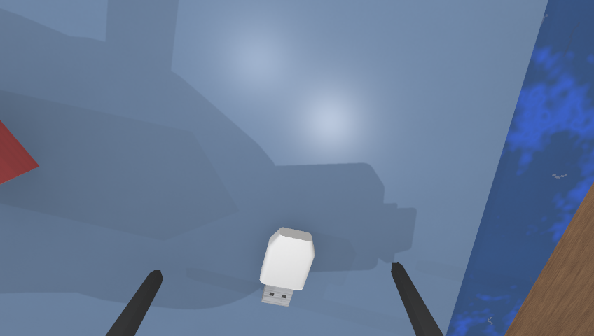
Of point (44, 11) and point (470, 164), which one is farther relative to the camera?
point (470, 164)

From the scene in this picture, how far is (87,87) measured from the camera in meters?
0.09

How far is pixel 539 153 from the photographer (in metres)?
0.11

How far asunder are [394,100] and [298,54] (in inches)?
1.41

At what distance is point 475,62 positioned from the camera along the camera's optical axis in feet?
0.30

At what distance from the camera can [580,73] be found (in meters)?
0.10

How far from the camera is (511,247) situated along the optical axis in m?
0.12

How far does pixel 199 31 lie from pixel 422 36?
0.07 m

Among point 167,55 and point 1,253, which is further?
point 1,253

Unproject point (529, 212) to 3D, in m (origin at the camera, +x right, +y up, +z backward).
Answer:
(0.095, -0.018, -0.116)

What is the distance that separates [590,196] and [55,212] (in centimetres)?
117.8

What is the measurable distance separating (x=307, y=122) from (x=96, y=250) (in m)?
0.10

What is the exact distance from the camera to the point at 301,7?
0.276 feet

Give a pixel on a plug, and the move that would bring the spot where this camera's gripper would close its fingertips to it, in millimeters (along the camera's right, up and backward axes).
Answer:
(286, 265), offset (4, 4, 5)

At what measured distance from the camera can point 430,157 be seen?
0.340 ft

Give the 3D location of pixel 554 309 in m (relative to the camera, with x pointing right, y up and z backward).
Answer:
(0.903, -0.498, -0.987)

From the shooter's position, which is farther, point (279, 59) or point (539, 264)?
point (539, 264)

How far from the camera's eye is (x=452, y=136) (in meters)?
0.10
